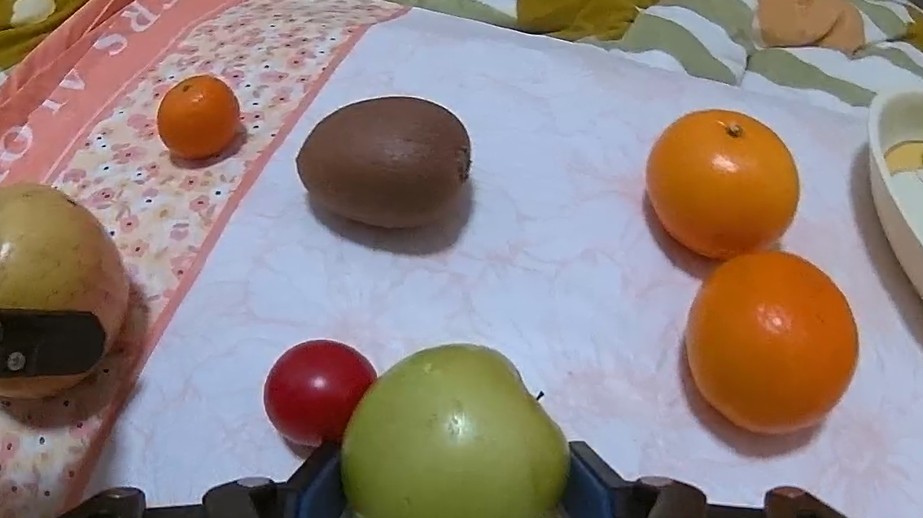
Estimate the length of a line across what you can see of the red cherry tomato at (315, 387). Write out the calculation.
Actual size ≈ 3.1 cm
Opposite edges: (285, 439), (341, 343)
Size in pixels = sqrt((341 - 285)^2 + (439 - 343)^2) = 111 px
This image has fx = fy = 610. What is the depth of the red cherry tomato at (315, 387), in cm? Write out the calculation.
Distance from the camera = focal length * actual size / size in pixels = 610 * 3.1 / 111 = 17.0 cm
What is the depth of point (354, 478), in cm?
12.5
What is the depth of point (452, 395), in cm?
12.3
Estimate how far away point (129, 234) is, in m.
0.22
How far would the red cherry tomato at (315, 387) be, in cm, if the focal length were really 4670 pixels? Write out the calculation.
Distance from the camera = focal length * actual size / size in pixels = 4670 * 3.1 / 111 = 130.4 cm
